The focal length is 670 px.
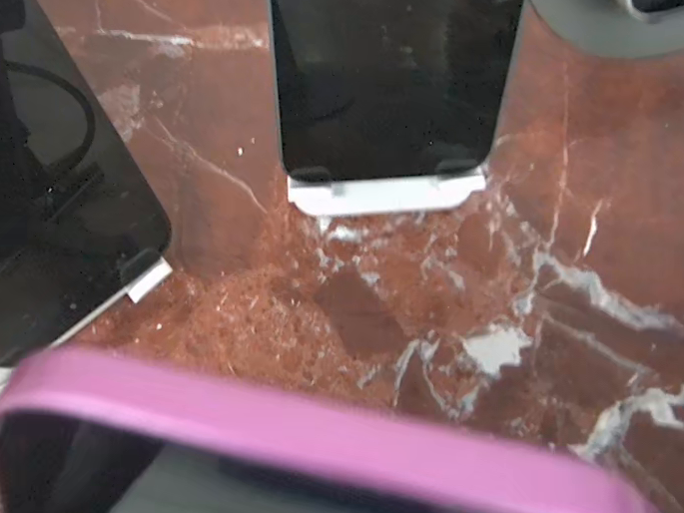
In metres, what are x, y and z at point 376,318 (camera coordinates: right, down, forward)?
(0.010, 0.019, 0.237)

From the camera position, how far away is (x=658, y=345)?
0.779 ft

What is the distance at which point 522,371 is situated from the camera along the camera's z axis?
0.23 metres

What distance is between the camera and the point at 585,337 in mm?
238

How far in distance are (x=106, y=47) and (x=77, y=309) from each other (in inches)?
4.54

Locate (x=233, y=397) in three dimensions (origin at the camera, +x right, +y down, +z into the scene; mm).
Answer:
(-12, 14, 70)

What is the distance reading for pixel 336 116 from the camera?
0.697 feet

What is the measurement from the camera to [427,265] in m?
0.24

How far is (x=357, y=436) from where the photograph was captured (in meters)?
0.07

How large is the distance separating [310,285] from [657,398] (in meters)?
0.12

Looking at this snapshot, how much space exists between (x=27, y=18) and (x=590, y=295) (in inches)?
7.66

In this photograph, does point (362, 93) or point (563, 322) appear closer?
point (362, 93)

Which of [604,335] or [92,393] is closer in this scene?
[92,393]

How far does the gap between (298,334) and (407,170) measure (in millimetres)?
65

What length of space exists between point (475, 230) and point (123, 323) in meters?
0.13

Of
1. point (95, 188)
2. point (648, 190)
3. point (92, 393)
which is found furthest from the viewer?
point (648, 190)

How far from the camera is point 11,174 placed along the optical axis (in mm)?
178

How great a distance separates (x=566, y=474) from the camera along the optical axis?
68mm

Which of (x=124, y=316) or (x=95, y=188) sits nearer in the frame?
(x=95, y=188)

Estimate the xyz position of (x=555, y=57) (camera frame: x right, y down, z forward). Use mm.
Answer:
(82, -74, 273)

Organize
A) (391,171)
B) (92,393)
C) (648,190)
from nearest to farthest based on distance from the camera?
(92,393) → (391,171) → (648,190)

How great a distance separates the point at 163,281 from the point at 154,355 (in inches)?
0.98

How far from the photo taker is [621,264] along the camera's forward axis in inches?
9.68
